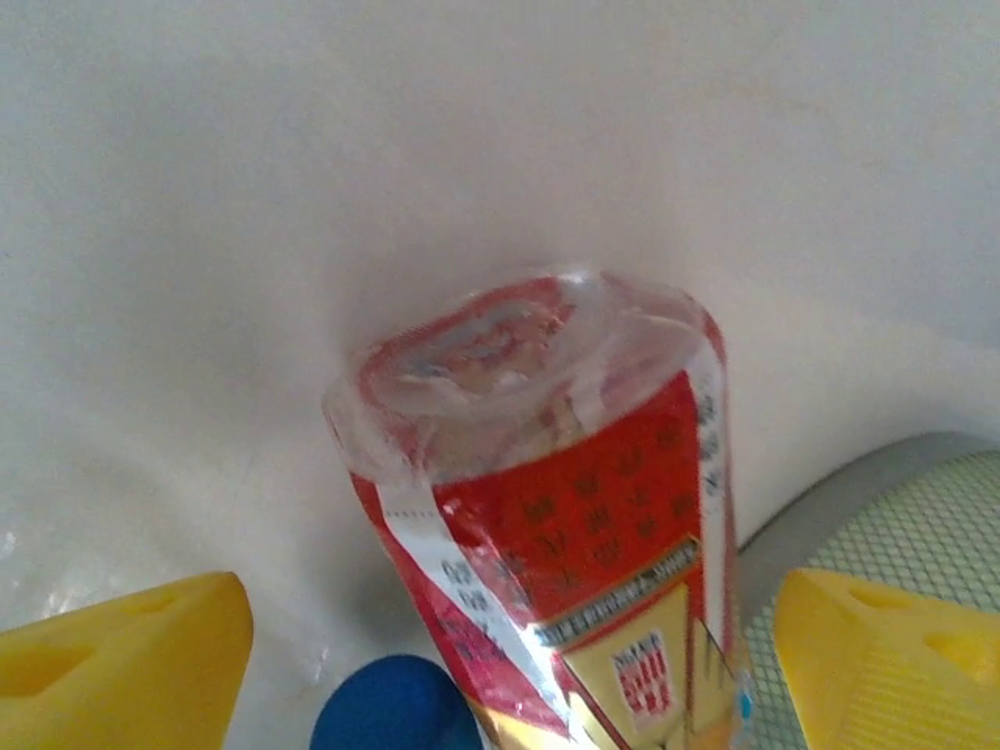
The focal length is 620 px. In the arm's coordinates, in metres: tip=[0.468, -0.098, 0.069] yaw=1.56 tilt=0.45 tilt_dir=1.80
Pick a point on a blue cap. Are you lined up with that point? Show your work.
Blue cap: at (400, 702)
Spot straight below the gripper: (511, 602)
Offset right in the image ≈ -0.015 m
Offset up in the image ≈ -0.033 m
Image right, in the arm's axes = (cos(yaw), sin(yaw)) = (cos(1.56), sin(1.56)) = (0.011, 1.000)
Image up, in the arm's axes = (-sin(yaw), cos(yaw)) = (-1.000, 0.011)
Move = offset right × image right + offset up × image up = -0.015 × (0.011, 1.000) + (-0.033) × (-1.000, 0.011) = (0.033, -0.015) m
New position = tip + move = (0.468, -0.098) + (0.033, -0.015) = (0.501, -0.113) m
Length of the move = √(0.033² + (-0.015)²) = 0.036 m
Lined up (within 0.02 m)? 0.036 ≥ 0.02, so no
